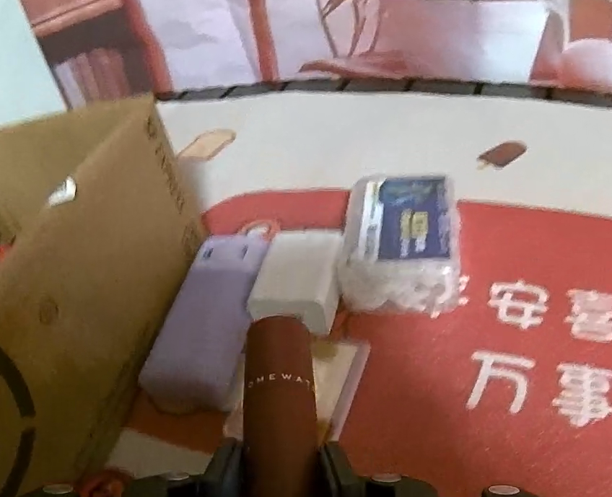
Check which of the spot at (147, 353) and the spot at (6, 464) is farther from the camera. spot at (147, 353)
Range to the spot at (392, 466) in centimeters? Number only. 18
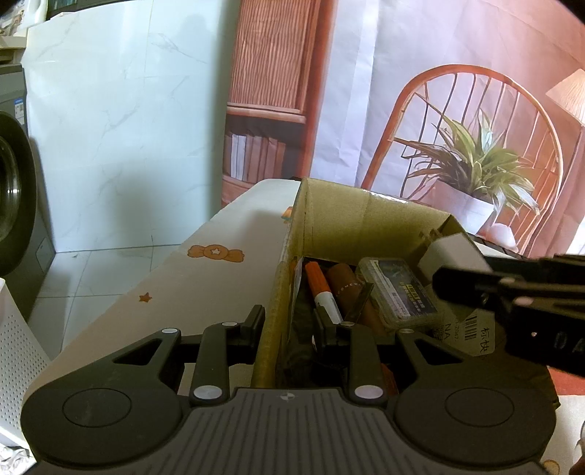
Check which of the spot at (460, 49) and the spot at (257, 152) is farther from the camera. spot at (257, 152)
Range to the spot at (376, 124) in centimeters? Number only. 48
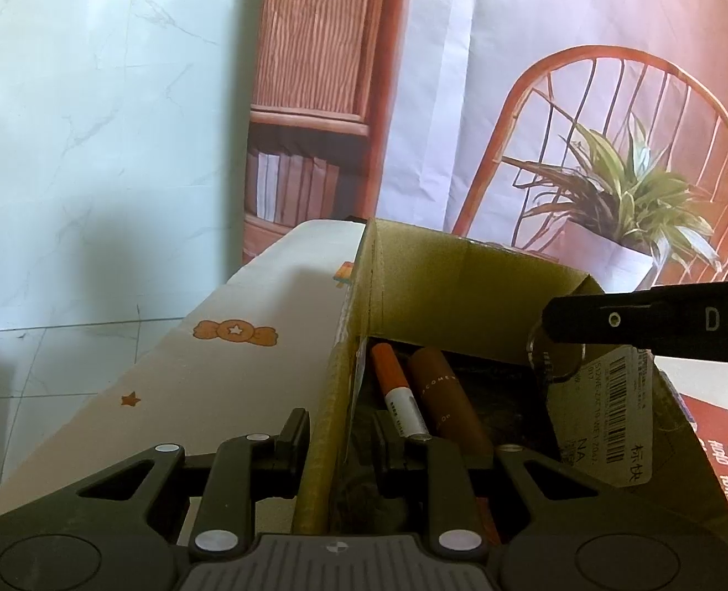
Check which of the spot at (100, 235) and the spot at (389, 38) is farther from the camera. spot at (100, 235)
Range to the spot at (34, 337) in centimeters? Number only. 92
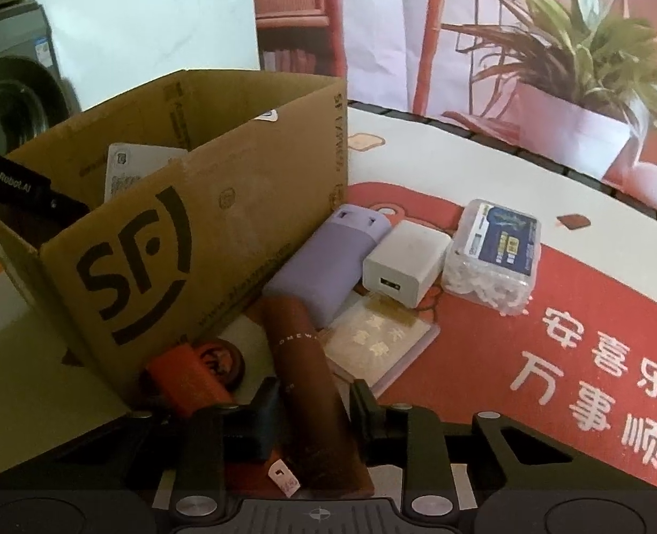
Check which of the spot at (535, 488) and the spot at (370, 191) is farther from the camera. spot at (370, 191)
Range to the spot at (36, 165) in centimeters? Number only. 21
